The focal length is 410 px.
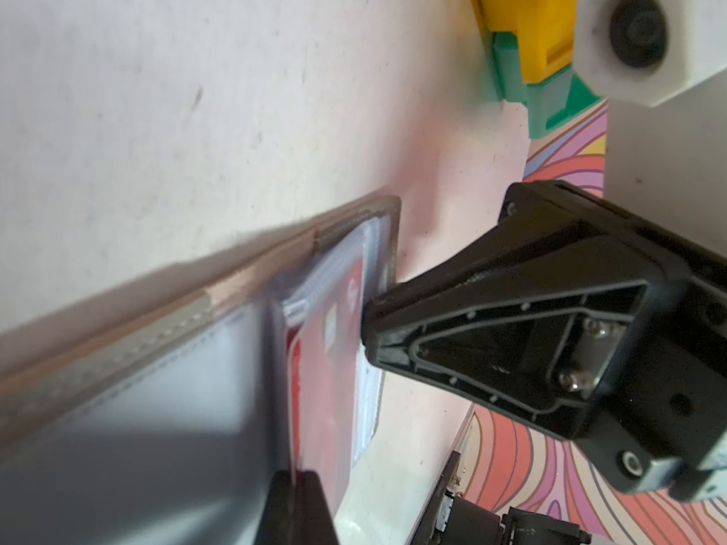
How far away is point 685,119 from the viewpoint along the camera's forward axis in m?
0.132

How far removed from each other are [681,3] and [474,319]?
8.4 centimetres

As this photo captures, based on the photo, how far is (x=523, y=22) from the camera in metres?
0.182

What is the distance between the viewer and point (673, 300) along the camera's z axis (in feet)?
0.440

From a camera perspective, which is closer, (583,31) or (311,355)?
(311,355)

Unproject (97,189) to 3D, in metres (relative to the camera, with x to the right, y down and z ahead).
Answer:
(-0.035, -0.010, 0.048)

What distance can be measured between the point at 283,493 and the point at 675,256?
127 millimetres

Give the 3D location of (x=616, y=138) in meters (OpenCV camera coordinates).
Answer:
(0.085, -0.043, 0.157)

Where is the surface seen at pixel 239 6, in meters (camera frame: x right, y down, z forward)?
(-0.020, -0.040, 0.063)

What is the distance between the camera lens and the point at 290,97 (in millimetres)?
81

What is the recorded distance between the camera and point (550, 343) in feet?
0.474

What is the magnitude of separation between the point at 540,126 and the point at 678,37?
0.226 metres

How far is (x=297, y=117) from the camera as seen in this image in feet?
0.277

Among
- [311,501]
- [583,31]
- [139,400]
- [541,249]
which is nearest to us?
[139,400]

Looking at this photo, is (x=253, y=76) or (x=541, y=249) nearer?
(x=253, y=76)

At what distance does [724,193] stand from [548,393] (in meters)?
0.071

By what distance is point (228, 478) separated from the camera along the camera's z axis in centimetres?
8.8

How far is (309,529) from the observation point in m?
0.074

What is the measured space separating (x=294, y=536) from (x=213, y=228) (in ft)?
0.176

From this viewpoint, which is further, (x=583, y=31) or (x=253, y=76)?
(x=583, y=31)

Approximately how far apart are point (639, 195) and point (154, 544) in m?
0.174

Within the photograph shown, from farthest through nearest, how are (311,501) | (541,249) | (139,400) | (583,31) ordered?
(541,249), (583,31), (311,501), (139,400)

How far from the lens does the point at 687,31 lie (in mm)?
106
